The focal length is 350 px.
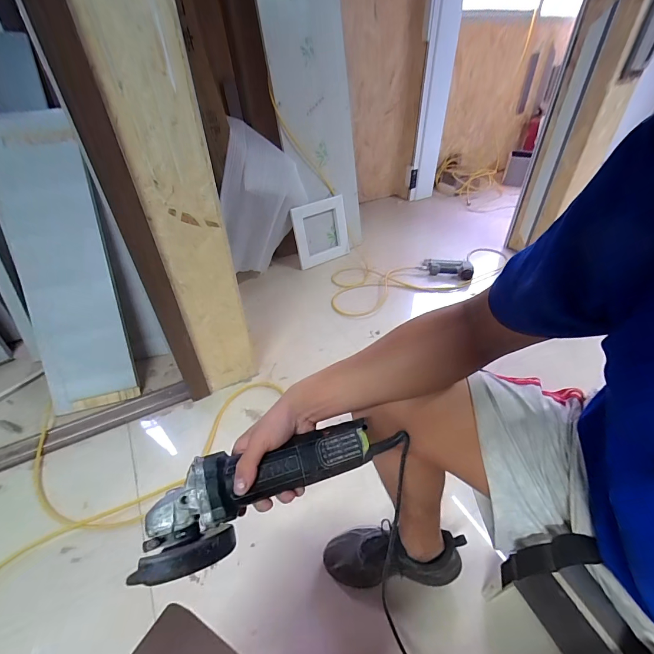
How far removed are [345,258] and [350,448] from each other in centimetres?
152.4

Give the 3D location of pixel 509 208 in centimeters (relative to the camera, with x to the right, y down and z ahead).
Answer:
(126.2, -81.5, 242.3)

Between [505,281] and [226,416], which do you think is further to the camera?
[226,416]

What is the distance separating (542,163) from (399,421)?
172.6 centimetres

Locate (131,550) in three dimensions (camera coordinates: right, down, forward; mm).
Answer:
(-445, 508, 800)

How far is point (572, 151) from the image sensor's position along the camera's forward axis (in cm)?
153.3

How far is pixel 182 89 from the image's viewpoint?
2.237 ft

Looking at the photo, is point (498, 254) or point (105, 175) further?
point (498, 254)

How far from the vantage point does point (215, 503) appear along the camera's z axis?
14.53 inches

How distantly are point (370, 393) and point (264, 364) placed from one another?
865 millimetres

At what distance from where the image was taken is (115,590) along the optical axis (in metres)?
0.733

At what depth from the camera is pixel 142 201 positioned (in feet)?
2.502

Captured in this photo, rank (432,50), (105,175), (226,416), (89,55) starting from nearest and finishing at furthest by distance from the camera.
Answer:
(89,55), (105,175), (226,416), (432,50)

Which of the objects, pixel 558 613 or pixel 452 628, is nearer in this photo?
pixel 558 613

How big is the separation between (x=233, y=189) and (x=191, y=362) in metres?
0.787

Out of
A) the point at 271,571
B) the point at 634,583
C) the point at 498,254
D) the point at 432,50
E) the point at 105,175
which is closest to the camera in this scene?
the point at 634,583

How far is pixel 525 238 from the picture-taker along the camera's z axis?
72.14 inches

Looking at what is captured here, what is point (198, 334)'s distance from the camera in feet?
3.422

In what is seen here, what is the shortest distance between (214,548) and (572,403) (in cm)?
47.8

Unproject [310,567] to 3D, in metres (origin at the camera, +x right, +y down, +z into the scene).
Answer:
(-0.039, 0.553, 0.807)

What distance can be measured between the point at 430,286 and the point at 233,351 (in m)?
0.999

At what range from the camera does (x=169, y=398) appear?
3.730 feet

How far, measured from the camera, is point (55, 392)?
110.5 cm
